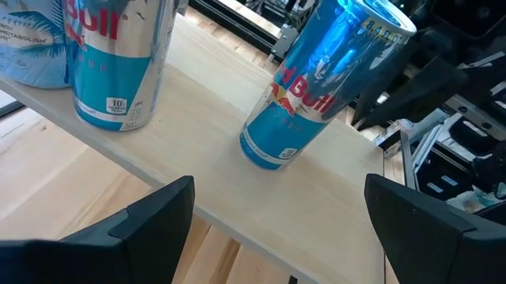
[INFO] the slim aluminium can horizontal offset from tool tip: Right by 1.0 in.
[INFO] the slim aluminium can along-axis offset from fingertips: 2.3 in.
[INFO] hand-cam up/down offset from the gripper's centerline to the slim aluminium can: Up by 1.4 in.
